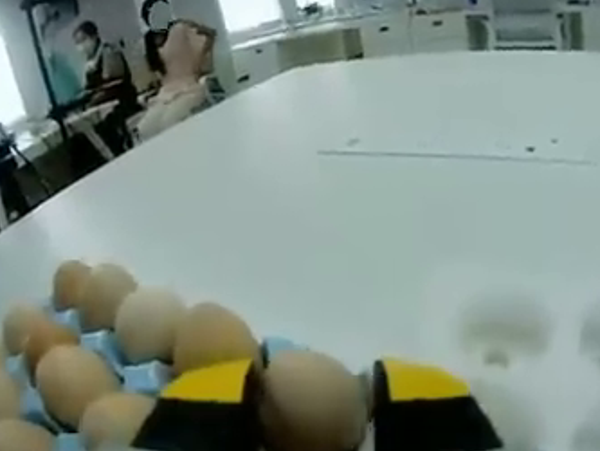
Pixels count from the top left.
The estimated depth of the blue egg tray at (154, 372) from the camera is 0.15m.
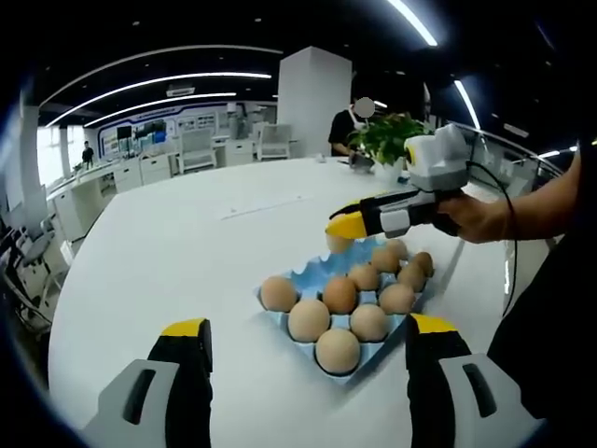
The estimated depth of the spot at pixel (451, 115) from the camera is 3.72m.
